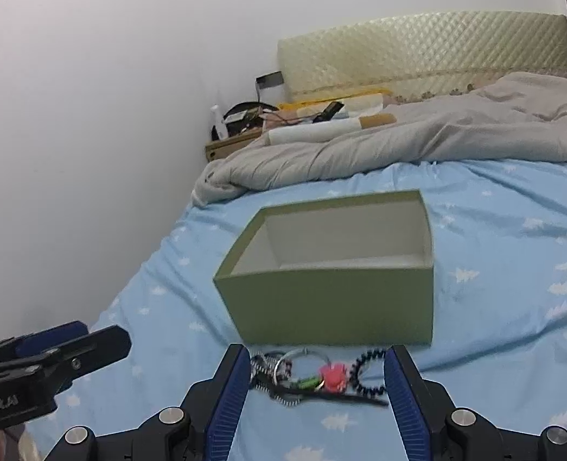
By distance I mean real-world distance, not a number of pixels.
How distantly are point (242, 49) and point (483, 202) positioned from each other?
1803mm

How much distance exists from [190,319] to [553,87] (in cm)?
137.5

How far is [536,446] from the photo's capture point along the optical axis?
0.174 ft

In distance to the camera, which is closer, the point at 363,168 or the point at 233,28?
the point at 363,168

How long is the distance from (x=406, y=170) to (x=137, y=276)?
0.669m

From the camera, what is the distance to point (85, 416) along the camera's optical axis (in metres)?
0.354

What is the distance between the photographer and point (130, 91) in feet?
4.227

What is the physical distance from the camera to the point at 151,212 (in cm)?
140.8

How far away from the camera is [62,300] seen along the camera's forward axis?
3.103ft

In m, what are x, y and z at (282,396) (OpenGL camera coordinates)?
(-0.004, -0.175, -0.324)

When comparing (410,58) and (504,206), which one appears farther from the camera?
(410,58)

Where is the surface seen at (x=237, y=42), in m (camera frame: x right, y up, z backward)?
(-0.305, 1.171, -1.832)

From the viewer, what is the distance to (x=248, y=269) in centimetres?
45.1

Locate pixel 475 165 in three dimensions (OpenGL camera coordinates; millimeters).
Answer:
(442, 163, -682)

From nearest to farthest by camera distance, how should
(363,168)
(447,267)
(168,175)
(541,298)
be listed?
(541,298) → (447,267) → (363,168) → (168,175)

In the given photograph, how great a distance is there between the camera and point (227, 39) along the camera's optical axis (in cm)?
183.4

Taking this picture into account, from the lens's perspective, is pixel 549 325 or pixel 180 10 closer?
pixel 549 325

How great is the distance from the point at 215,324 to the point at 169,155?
50.47 inches

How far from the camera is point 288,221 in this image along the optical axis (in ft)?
1.655

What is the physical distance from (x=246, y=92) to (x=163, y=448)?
84.32 inches

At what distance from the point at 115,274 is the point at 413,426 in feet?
4.334

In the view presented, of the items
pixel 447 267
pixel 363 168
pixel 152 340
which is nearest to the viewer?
pixel 447 267

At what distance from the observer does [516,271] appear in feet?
1.213
